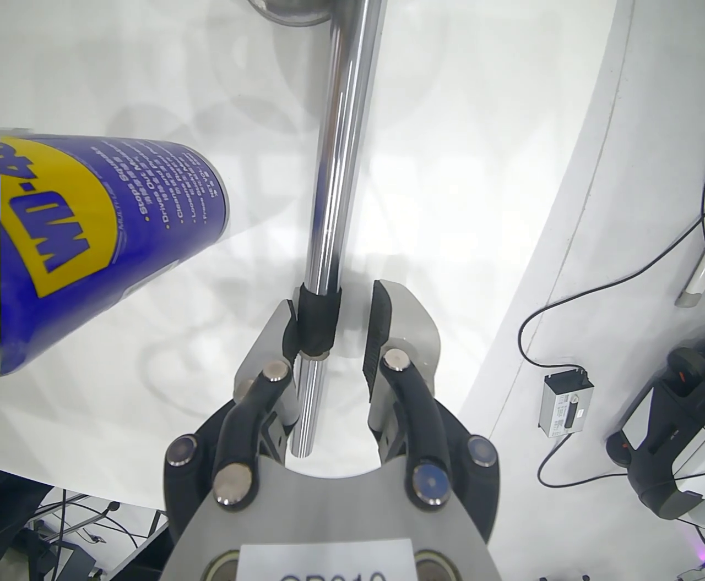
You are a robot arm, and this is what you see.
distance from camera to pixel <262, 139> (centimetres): 10.6
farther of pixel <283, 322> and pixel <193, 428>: pixel <193, 428>
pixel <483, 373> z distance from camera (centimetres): 85.4
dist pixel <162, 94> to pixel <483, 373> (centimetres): 98.1
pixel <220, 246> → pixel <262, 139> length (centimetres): 5.2
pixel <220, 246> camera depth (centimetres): 12.7
